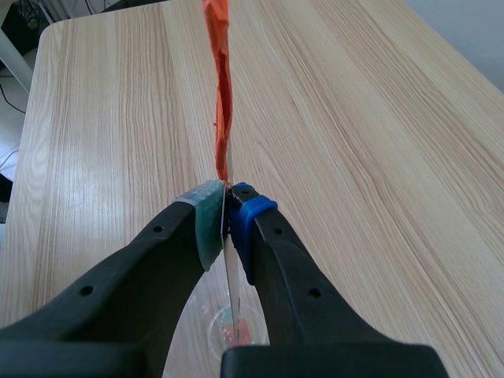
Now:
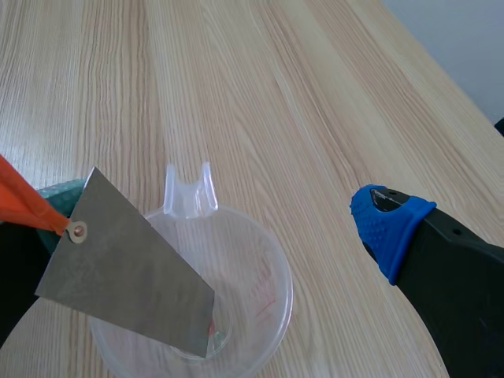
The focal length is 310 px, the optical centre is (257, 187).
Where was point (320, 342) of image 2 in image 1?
hidden
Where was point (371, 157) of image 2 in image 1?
[390, 164]
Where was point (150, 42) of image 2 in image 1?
[175, 80]
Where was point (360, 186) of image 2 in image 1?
[379, 195]
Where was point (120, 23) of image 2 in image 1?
[149, 65]
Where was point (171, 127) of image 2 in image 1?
[200, 158]
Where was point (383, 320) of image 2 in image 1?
[407, 324]
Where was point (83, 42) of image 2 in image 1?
[120, 88]
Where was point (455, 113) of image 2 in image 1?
[480, 105]
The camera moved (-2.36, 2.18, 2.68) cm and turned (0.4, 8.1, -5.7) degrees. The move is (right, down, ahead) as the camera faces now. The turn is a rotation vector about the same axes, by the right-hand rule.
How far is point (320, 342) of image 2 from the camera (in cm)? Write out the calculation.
In image 1: hidden, so can't triangulate
Estimated depth ≈ 22.8 cm
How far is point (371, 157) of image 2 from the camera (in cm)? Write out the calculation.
In image 1: (390, 164)
Lens distortion: small
With the camera's turn undone = (390, 164) rotated by (-0.4, -8.1, 5.7) degrees = (342, 178)
Disparity in x = 342 − 371 = -29 px
Pixels from centre = 342 − 257 = 85 px
Depth = (focal length × move right − pixels from centre × move ahead) ÷ disparity = (310 × (-2.36) − 85 × 2.68) ÷ (-29) = (-731.6 − 227.8) ÷ (-29) = -959.4 ÷ (-29) = 33.1 cm
